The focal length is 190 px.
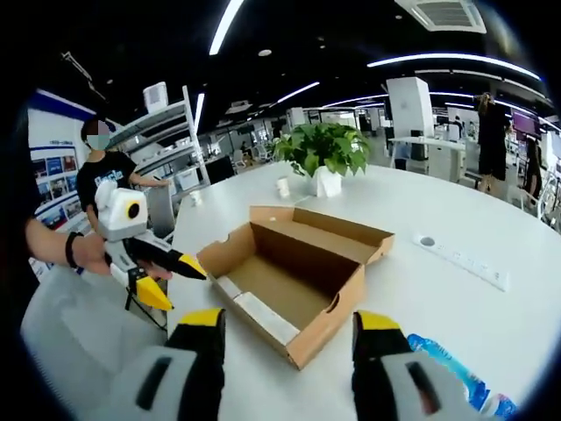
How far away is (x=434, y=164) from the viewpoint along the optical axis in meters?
2.122

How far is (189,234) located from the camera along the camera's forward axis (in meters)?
0.684

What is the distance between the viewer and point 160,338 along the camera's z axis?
0.863 ft

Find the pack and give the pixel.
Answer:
[447,368]

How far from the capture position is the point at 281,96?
4863 mm

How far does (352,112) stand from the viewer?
519.3 cm

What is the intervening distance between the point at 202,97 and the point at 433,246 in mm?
4806

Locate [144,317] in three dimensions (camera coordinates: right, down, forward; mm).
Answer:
(-310, 196, 268)

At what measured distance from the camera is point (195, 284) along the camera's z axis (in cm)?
40.6

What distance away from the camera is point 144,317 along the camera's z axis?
266mm

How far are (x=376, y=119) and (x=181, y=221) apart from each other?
624.4 centimetres

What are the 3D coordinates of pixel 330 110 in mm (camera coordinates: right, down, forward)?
(1418, -3875, 5258)

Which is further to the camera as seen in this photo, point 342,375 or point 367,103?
point 367,103

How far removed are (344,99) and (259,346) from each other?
6.761m

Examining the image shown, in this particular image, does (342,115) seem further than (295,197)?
Yes

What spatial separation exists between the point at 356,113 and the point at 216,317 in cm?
671.7

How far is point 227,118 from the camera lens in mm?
5152

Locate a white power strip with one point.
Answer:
(460,259)

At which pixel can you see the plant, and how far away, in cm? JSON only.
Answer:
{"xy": [324, 149], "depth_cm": 59.2}

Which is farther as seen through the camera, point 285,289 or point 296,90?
point 296,90
